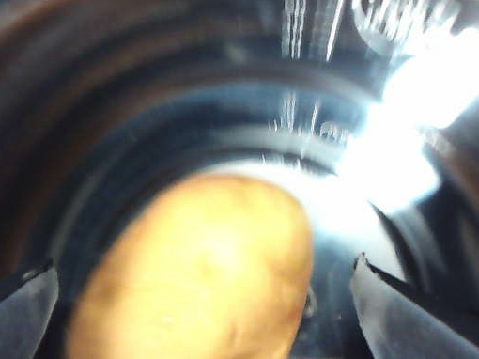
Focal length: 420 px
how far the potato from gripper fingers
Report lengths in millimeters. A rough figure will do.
around 32 millimetres
